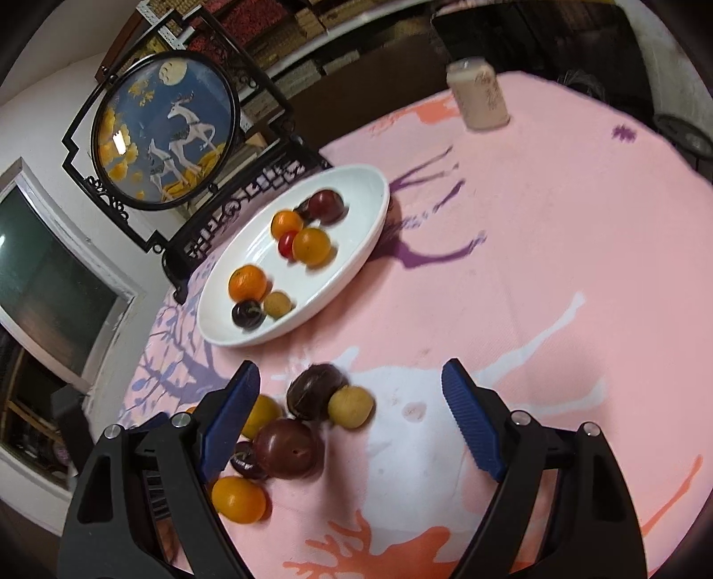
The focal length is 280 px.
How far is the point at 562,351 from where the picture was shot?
0.107 meters

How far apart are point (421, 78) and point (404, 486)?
1.153 metres

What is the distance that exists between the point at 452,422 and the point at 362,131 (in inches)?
21.26

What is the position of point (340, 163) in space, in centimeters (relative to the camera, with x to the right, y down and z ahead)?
(-2.1, -21.7, 43.3)

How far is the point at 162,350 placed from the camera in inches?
15.70

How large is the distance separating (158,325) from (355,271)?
48.7 cm

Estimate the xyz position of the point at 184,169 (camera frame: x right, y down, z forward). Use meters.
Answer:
(-0.304, -0.218, 0.391)

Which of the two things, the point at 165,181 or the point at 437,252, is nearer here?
the point at 437,252

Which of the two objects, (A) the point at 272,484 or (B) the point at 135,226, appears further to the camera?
(B) the point at 135,226

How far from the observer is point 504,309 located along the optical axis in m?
0.142

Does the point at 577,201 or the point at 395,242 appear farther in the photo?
the point at 395,242

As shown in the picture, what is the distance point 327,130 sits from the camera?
1.013m

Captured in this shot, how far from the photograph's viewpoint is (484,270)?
0.166 meters

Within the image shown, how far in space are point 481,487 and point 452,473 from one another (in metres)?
0.017

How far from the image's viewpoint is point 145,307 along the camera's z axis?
3.564ft

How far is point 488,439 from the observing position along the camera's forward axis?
0.069m

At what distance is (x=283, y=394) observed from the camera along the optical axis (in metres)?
0.194
